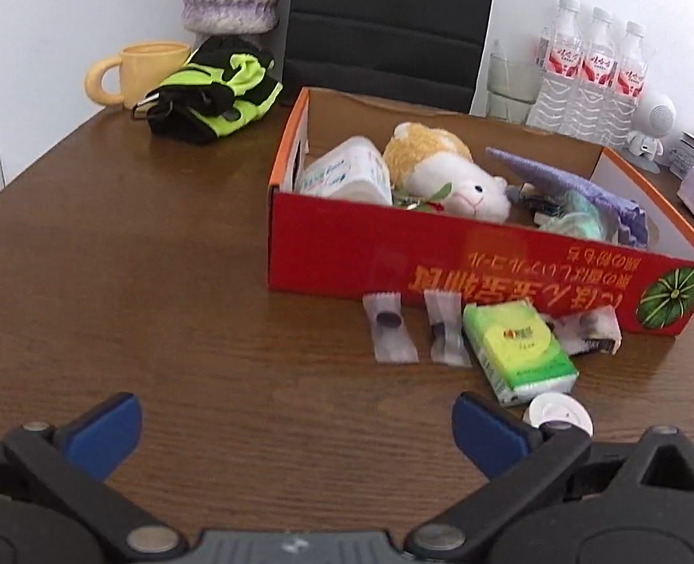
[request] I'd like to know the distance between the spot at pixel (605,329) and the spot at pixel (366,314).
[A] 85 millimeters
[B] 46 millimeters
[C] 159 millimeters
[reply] C
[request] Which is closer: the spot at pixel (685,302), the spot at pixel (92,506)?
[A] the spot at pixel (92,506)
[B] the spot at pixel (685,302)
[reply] A
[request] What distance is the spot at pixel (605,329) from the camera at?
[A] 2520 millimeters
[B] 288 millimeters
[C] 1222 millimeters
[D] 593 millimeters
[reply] B
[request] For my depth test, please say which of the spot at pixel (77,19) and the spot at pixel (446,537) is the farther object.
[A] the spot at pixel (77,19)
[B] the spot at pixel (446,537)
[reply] A
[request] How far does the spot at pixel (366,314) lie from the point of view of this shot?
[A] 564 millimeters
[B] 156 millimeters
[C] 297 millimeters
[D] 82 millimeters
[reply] C
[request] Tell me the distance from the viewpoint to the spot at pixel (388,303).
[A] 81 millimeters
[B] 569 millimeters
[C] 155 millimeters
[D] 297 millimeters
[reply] D
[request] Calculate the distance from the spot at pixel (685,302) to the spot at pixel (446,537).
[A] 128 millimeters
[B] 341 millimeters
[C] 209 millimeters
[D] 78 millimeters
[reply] B
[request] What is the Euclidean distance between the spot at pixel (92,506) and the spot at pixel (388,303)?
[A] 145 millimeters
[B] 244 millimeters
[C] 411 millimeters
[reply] B
